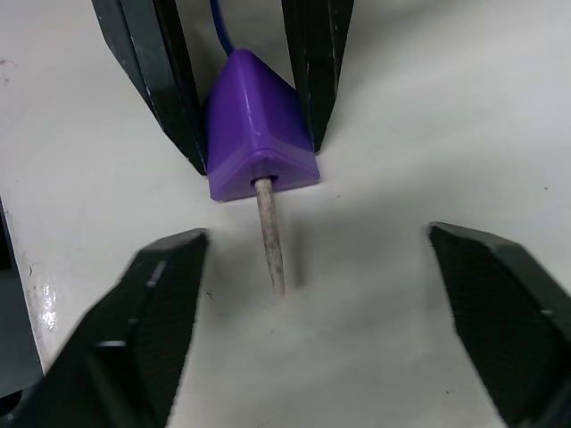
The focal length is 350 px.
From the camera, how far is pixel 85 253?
0.102 m

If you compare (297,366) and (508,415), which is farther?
(297,366)

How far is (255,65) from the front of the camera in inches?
3.34

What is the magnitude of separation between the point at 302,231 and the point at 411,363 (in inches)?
1.91

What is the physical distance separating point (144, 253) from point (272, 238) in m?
0.032

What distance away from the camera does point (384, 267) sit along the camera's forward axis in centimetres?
10.2

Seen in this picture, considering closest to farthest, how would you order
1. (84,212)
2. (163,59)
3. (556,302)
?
(556,302) → (163,59) → (84,212)

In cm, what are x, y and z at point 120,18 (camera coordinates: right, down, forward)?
(-3.6, -4.2, 7.6)

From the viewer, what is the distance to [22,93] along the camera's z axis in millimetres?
108

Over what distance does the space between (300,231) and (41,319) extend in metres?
0.079

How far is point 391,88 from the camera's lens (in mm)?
109

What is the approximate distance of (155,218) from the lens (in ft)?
0.339

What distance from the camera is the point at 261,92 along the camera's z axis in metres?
0.083

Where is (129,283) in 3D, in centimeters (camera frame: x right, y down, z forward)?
(-2.9, 1.4, 6.6)

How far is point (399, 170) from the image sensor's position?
4.16 inches

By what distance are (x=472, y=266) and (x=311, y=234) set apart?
0.043 m

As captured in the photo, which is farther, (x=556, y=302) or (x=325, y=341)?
(x=325, y=341)

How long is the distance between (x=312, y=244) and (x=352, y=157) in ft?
0.096

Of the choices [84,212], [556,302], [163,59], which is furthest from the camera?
[84,212]

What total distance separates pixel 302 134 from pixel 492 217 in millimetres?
62

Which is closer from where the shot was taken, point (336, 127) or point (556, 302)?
point (556, 302)

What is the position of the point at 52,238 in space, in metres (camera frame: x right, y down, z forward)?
(-0.069, 0.008, 0.102)

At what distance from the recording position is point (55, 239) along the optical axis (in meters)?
0.102
